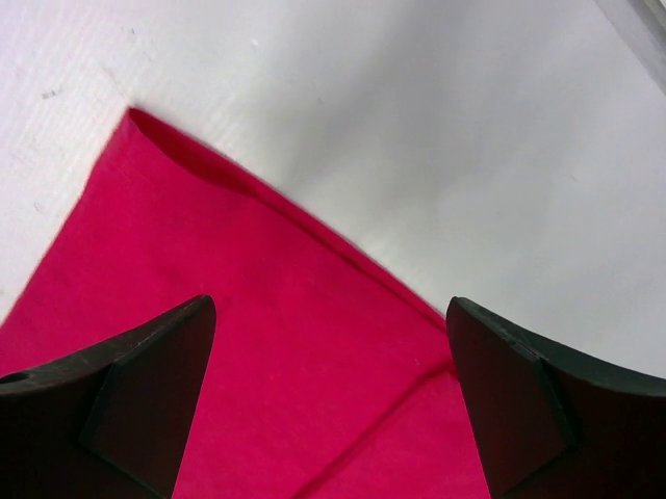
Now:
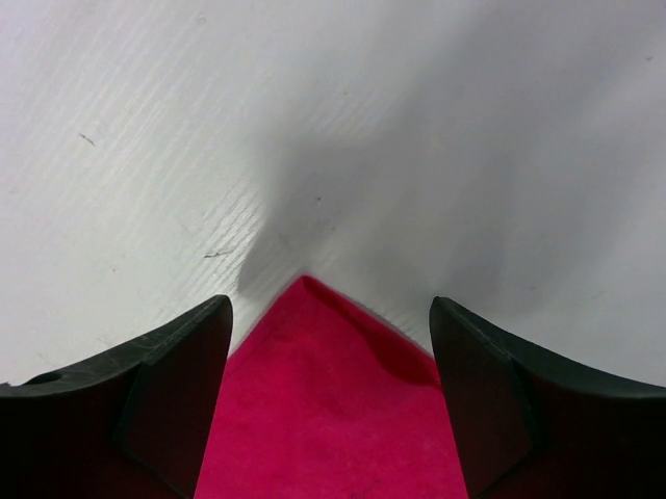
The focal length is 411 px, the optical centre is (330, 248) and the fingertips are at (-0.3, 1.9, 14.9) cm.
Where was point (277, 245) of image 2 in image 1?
[104, 79]
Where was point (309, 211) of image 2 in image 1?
[126, 43]
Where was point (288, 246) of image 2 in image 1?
[114, 79]
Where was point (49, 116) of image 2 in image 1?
out of view
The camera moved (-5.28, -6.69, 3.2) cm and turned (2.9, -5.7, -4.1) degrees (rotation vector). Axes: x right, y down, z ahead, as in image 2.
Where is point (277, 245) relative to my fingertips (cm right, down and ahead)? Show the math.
Same point in image 1: (104, 79)
Lens distortion: small
Corrected for the turn = (104, 79) rotated by (-2.9, 5.7, 4.1) degrees = (169, 97)
Parallax in y = 97 - 245 = -148 px
Pixels from centre = 97 - 248 = -151 px
Depth = (focal length × move down - pixels from centre × move ahead) / parallax = (411 × (-6.69) - (-151) × 3.2) / (-148) = (-2749.59 - (-483.2)) / (-148) = -2266.39 / (-148) = 15.3 cm
Right of the camera = (x - centre x) × depth / focal length = (277 - 330) × 15.3 / 411 = -2.0 cm
Down from the camera = (y - centre y) × depth / focal length = (245 - 248) × 15.3 / 411 = -0.1 cm
Offset = (right, down, depth) - fingertips = (-2.0, -0.1, 15.3) - (-0.3, 1.9, 14.9) = (-1.7, -2.0, 0.4) cm
Between the fingers? no
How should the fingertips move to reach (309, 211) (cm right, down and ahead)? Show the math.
Same point in image 1: (126, 43)
Lens distortion: small
Corrected for the turn = (126, 43) rotated by (-2.9, 5.7, 4.1) degrees = (192, 64)
Parallax in y = 64 - 211 = -147 px
Pixels from centre = 64 - 248 = -184 px
Depth = (focal length × move down - pixels from centre × move ahead) / parallax = (411 × (-6.69) - (-184) × 3.2) / (-147) = (-2749.59 - (-588.8)) / (-147) = -2160.79 / (-147) = 14.7 cm
Right of the camera = (x - centre x) × depth / focal length = (309 - 330) × 14.7 / 411 = -0.8 cm
Down from the camera = (y - centre y) × depth / focal length = (211 - 248) × 14.7 / 411 = -1.3 cm
Offset = (right, down, depth) - fingertips = (-0.8, -1.3, 14.7) - (-0.3, 1.9, 14.9) = (-0.5, -3.2, -0.2) cm
Between the fingers? no
